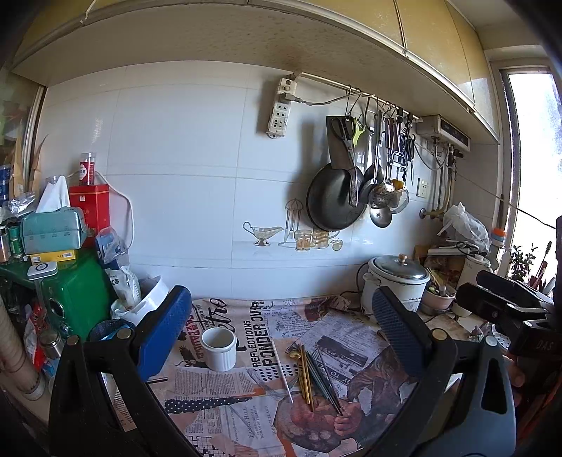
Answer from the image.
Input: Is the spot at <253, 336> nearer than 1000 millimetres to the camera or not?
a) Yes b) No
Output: a
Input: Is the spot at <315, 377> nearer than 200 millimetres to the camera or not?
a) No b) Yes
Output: a
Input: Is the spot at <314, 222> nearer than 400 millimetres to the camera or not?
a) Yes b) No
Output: b
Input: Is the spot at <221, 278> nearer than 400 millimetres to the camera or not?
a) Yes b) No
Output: b
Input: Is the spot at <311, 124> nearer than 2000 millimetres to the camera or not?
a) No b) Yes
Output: b
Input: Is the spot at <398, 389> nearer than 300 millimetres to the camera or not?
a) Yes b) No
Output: b
